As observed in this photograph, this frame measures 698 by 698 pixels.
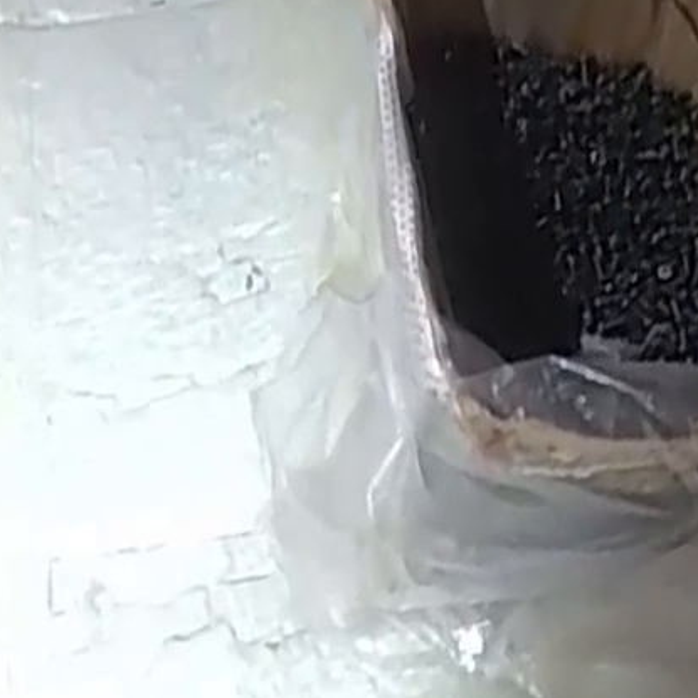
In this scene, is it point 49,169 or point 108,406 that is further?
point 49,169

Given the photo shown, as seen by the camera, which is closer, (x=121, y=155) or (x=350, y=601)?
(x=350, y=601)

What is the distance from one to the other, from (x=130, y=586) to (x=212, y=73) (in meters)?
0.137

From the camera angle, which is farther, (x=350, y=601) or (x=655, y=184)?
(x=655, y=184)

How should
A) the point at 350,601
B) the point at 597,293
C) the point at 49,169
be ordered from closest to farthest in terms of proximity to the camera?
the point at 350,601 < the point at 597,293 < the point at 49,169

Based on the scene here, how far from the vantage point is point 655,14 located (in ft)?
0.922

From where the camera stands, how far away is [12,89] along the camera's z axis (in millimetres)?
322

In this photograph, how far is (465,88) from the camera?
28.1 centimetres

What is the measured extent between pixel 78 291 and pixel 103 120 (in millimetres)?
51

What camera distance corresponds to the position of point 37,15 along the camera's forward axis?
0.341 meters

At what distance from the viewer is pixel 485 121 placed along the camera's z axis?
27.8cm

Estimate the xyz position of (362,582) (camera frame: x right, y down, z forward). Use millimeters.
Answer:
(2, 43, 245)

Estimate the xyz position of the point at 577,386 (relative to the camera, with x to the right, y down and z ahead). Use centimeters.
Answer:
(3.3, 0.5, 19.1)

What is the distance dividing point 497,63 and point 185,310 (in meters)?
0.085

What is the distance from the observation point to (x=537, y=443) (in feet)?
0.637

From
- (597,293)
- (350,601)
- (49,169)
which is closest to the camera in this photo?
(350,601)

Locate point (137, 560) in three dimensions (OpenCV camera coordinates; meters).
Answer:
(-0.041, 0.041, 0.262)

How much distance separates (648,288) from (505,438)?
3.68 inches

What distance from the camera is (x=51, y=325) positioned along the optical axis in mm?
288

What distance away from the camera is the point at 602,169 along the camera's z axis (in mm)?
278

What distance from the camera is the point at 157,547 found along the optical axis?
263 mm

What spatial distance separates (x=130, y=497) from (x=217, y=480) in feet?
0.058

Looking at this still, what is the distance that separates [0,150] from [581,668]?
0.174 metres
